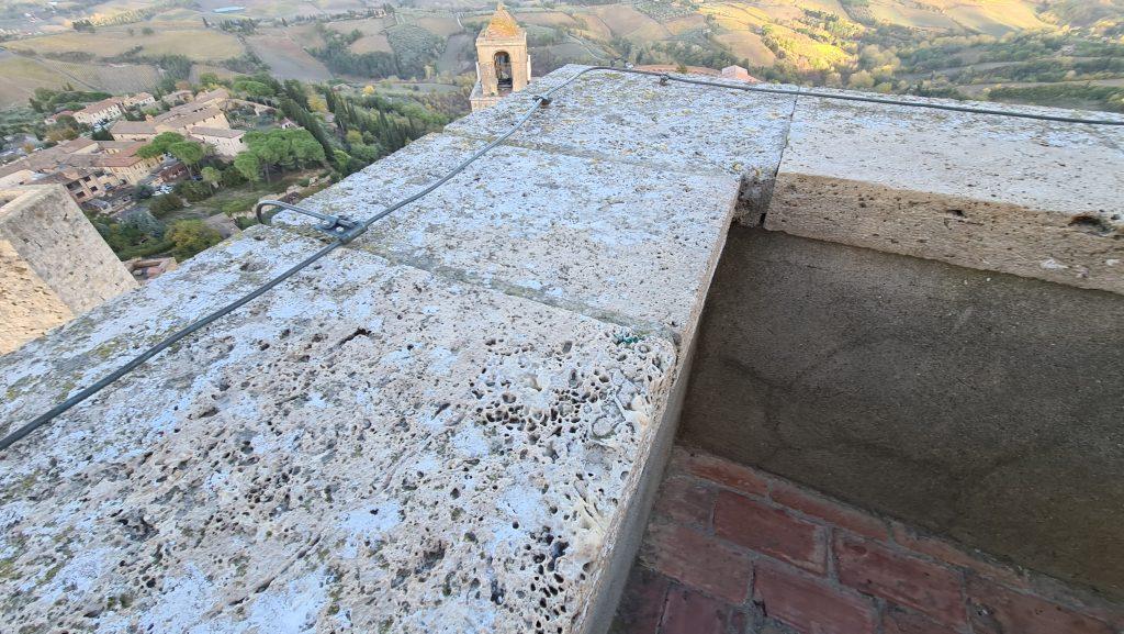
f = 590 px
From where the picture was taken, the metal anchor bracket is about 0.733 m away.
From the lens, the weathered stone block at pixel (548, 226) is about 0.731 m away.
